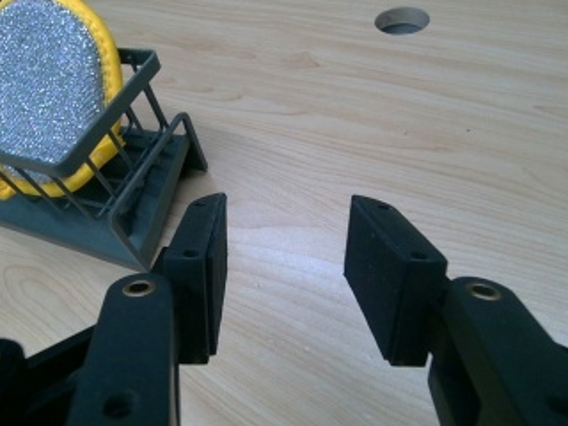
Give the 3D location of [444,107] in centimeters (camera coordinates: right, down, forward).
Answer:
(12.1, -8.0, 30.1)

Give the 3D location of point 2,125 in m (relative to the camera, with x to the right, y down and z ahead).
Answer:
(-0.171, -0.054, 0.221)

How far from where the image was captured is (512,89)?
303mm

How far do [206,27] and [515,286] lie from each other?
0.388 meters

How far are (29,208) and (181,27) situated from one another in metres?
0.277

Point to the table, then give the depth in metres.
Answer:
[400,20], 0.396 metres

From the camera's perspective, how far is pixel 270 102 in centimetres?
33.2

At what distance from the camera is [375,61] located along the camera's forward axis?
13.65 inches

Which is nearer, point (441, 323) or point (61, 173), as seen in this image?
point (441, 323)

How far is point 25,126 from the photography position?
8.43 inches

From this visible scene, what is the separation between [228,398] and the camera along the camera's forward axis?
7.80 inches

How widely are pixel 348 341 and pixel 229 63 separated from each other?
28.8 centimetres

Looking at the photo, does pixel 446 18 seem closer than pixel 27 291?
No

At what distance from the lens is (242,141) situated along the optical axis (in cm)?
30.8

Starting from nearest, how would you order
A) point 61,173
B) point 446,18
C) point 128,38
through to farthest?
point 61,173 < point 446,18 < point 128,38

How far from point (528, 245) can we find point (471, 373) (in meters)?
0.200

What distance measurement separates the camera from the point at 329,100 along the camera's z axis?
1.063 feet

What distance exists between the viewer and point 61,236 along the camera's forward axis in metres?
0.256

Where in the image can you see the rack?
(121, 208)
